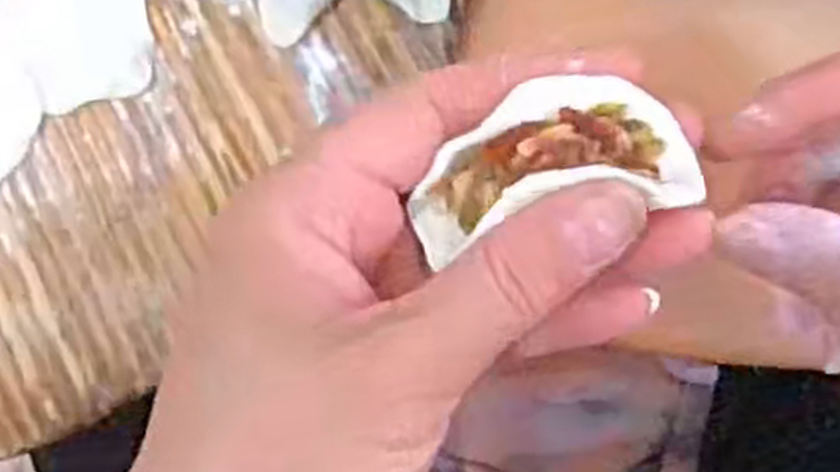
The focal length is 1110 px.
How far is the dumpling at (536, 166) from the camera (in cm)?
24.1
